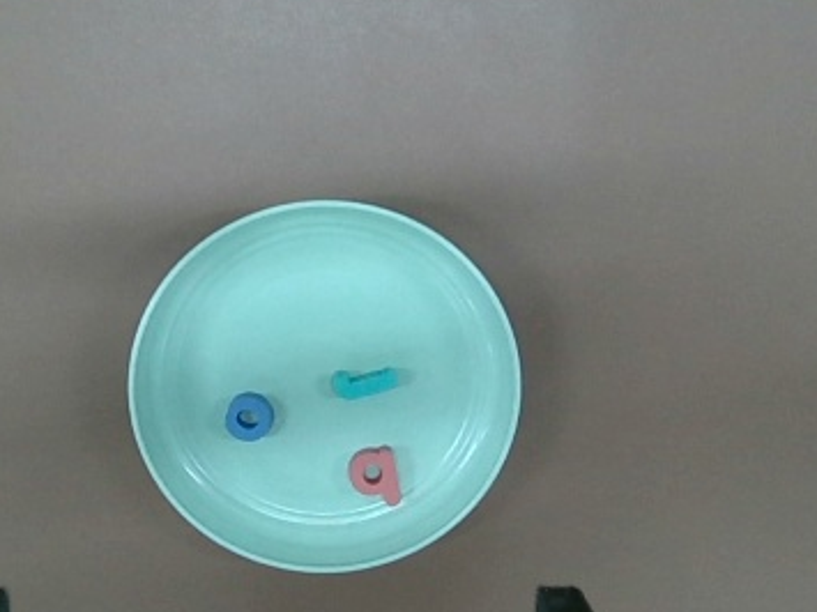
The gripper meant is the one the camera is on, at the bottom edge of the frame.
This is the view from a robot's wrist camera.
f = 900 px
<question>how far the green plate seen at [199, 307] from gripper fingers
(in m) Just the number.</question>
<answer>0.301</answer>
